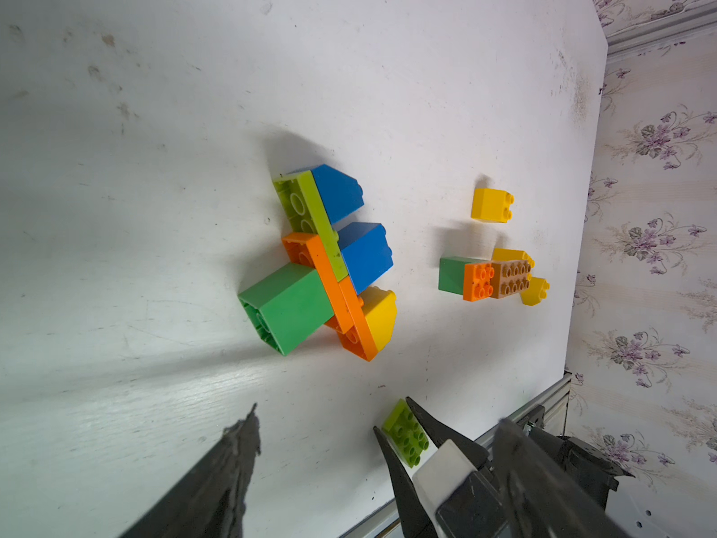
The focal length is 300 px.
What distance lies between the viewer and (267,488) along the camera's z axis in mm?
211

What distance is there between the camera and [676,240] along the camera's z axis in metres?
0.599

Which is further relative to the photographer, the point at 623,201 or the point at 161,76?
the point at 623,201

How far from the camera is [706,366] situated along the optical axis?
565 millimetres

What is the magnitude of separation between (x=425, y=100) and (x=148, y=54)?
0.206 meters

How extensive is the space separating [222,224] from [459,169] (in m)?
0.240

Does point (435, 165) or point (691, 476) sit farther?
point (691, 476)

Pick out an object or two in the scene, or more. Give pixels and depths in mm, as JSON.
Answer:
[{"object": "thin lime plate", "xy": [406, 438], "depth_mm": 282}]

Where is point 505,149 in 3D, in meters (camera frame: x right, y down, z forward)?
(0.189, -0.143, 0.374)

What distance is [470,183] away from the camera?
32.8 centimetres

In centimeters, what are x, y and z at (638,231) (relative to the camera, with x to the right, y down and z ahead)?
(63.5, -8.0, 64.3)

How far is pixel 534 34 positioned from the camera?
0.389 m

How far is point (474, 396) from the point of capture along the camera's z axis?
0.395 m

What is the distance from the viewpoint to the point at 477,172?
0.334 m

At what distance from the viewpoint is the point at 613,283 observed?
2.217ft

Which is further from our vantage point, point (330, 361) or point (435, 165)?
point (435, 165)

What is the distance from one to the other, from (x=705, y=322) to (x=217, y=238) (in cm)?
88.0

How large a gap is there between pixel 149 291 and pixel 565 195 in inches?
25.61
